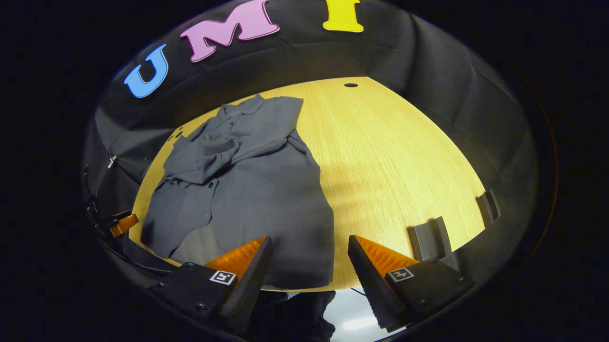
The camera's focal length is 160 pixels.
- Measure how much further back point (279, 144) is relative to the shirt at (267, 199). In millimeters, please. No need to be exact.
- 60 mm farther.
- Measure how much further back point (284, 128) is relative to point (405, 232). In millimeters, please. No need to be exact.
- 163 mm farther.
- Measure how much further back point (360, 81) is relative to point (314, 260). In millimeters, please. No need to be exact.
- 342 mm farther.
- Which is farther out, point (279, 126) or point (300, 240)?
- Point (279, 126) is further.
- What's the length of the vector from the shirt at (267, 199) to point (300, 240)? In millimeters, please. No need to be exact.
- 87 mm
